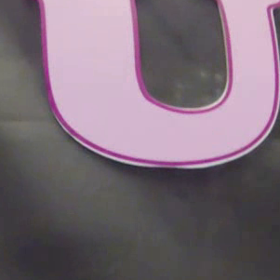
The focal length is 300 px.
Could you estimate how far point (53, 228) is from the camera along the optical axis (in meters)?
0.320

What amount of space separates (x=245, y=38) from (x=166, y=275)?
357 mm

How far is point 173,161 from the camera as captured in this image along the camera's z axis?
348 millimetres

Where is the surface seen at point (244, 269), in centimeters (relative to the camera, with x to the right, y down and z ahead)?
(15.4, 18.6, 36.8)

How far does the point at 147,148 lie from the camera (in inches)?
13.52

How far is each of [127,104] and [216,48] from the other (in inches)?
5.51

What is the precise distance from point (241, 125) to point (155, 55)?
133mm

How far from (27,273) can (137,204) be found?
0.534ft

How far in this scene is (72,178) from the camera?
328 mm

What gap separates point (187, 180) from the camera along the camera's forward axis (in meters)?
0.352

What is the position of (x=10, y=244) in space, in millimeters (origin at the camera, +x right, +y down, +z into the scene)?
(-147, 135, 307)

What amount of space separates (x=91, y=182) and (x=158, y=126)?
0.342 feet

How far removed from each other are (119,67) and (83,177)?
0.148 meters

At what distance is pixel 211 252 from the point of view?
1.178ft

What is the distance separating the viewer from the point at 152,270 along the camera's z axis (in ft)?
1.123

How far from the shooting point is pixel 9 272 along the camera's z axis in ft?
0.992

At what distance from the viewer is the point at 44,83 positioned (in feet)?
1.073

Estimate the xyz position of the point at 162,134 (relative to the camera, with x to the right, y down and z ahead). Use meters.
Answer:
(0.025, -0.008, 0.345)
